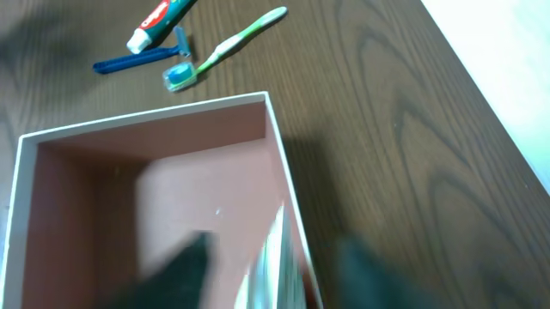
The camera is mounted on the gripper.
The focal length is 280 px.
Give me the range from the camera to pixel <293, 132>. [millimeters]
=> Depth: 314mm.
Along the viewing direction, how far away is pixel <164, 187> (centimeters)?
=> Its depth is about 28.6cm.
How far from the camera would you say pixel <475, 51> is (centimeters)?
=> Pixel <475, 51> sits about 33.2cm away.
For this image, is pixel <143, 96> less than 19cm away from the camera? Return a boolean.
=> false
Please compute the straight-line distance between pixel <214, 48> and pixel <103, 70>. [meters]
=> roughly 0.133m
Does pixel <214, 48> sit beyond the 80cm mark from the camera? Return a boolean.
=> false
